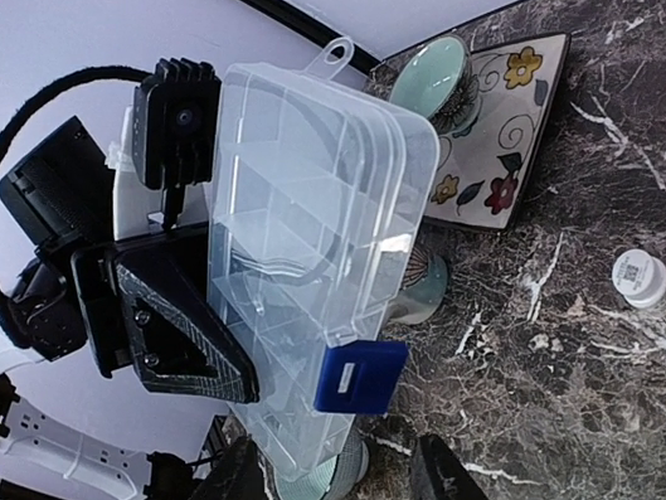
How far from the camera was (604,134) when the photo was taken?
28.1cm

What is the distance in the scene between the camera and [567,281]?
27.3 centimetres

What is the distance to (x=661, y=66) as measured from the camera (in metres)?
0.244

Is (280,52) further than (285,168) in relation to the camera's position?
Yes

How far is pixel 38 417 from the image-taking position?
1.330 feet

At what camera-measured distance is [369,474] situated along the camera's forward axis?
36.2 centimetres

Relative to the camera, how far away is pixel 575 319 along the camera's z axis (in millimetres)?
257

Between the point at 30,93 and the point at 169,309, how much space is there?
2.091 ft

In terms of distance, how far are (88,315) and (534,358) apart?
0.277m

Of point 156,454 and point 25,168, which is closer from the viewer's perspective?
point 25,168

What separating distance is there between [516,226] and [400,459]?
0.722ft

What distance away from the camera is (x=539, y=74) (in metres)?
0.351

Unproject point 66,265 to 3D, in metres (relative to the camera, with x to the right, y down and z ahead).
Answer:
(-0.165, 0.010, 0.232)

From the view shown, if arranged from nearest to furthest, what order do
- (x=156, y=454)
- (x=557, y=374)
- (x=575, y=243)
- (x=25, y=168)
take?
(x=25, y=168), (x=557, y=374), (x=575, y=243), (x=156, y=454)

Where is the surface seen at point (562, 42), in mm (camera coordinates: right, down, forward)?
(210, -189, 325)

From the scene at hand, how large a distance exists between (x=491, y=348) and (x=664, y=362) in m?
0.138

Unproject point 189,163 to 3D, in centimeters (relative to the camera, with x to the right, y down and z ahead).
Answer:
(-6.1, -3.7, 17.4)

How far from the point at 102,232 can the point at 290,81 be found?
0.181 meters

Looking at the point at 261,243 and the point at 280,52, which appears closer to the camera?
the point at 261,243

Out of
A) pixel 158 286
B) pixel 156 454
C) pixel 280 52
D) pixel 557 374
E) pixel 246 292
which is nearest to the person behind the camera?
pixel 246 292

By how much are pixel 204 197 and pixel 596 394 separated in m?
0.253

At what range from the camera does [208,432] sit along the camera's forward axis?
731 millimetres

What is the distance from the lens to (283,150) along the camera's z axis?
3.94 inches
